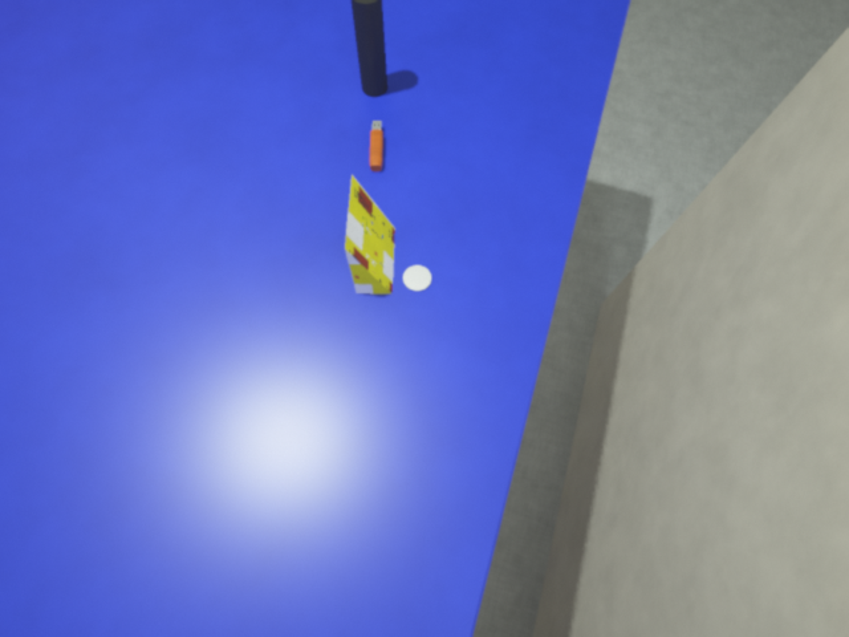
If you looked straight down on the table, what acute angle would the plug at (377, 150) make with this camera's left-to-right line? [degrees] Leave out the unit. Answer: 89
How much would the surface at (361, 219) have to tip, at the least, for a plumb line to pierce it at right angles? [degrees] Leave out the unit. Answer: 67
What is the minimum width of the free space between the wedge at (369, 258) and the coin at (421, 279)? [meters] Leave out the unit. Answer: 0.008
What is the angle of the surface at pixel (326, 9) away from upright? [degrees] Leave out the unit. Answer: 90
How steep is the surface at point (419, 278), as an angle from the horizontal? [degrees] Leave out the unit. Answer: 0
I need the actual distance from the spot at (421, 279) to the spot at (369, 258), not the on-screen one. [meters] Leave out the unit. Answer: 0.051
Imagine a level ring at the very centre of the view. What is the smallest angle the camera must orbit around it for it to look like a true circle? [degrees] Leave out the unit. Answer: 23
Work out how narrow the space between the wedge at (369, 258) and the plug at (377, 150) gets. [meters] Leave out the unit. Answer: 0.059
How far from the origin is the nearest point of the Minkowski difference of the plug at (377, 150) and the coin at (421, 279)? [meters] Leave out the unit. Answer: 0.101
